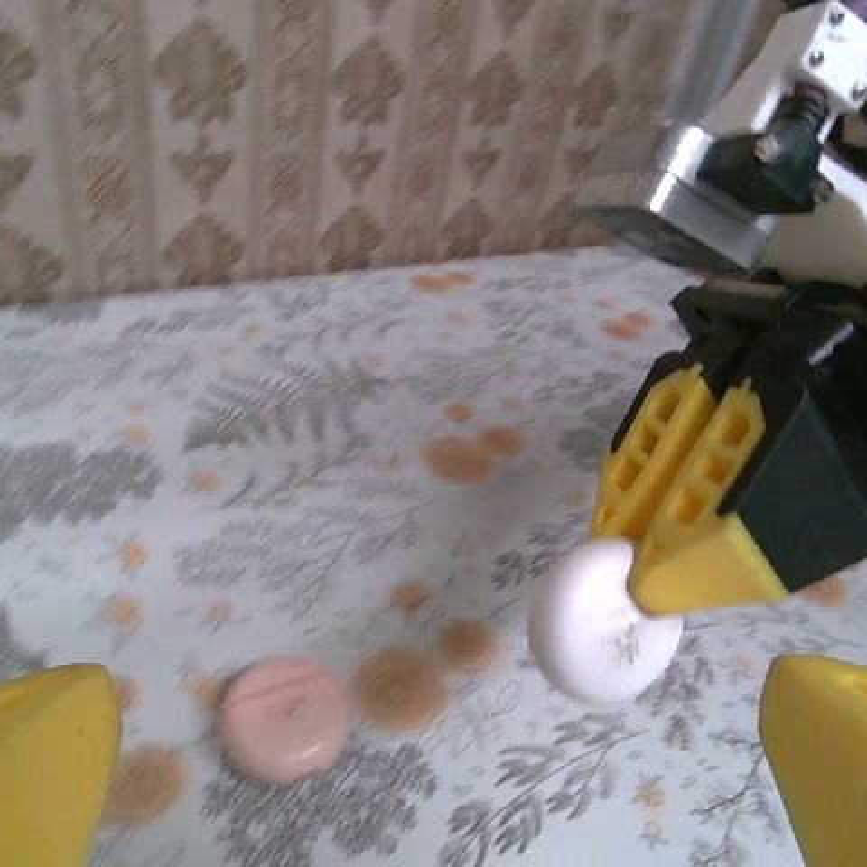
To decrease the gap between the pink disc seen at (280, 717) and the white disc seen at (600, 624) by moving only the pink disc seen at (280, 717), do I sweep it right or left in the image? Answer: right
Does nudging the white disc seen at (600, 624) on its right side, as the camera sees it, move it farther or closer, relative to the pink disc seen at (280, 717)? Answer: closer
